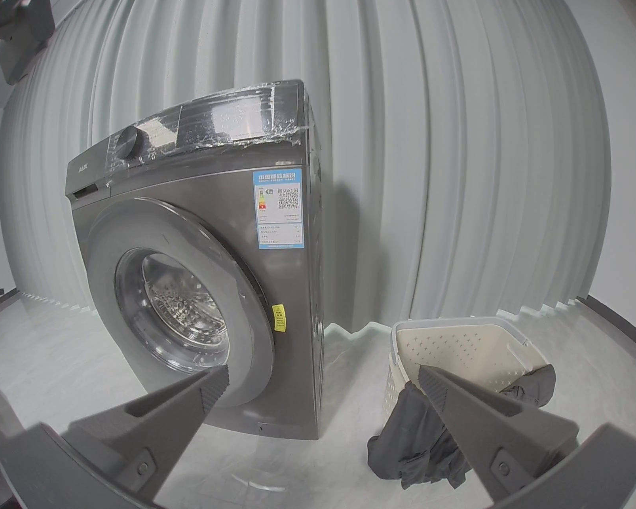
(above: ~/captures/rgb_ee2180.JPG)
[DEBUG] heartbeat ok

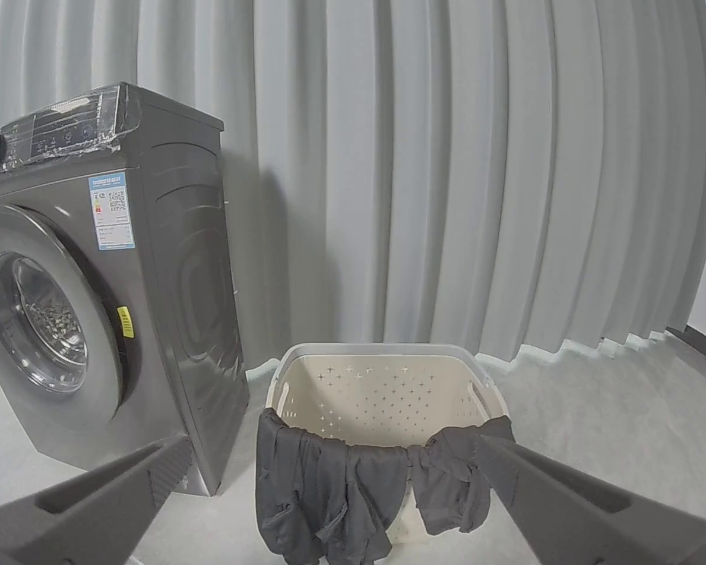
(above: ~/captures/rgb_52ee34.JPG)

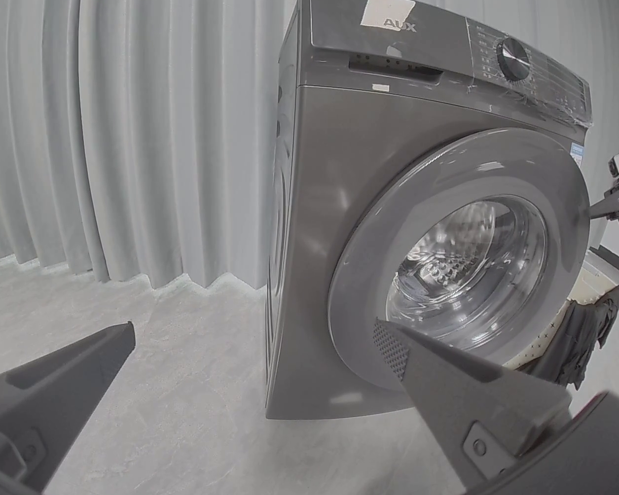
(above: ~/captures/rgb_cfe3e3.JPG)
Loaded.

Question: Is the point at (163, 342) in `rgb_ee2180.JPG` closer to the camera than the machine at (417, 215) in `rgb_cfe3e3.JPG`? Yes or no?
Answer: No.

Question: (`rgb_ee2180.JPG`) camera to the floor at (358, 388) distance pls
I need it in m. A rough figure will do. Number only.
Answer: 0.66

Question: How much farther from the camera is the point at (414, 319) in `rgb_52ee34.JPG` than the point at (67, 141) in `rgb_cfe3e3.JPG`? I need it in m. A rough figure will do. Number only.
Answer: 0.46

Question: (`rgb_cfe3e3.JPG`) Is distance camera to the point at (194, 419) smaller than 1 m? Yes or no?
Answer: Yes.

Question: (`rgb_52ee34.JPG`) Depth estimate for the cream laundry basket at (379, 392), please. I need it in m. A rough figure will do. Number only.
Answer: 0.66

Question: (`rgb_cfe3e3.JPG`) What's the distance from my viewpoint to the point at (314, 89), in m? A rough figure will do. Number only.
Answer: 0.25

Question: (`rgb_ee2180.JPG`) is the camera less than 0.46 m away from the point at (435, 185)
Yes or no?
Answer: No.

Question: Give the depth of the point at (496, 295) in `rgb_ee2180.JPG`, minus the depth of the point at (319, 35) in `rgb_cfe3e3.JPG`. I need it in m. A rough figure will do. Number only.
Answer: 0.66

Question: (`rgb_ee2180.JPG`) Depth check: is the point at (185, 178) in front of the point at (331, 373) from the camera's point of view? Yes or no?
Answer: Yes.

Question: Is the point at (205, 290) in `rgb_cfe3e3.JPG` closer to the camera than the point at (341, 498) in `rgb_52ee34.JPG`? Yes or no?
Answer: No.

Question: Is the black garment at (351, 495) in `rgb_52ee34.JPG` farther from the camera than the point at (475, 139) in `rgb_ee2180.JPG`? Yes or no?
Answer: No.

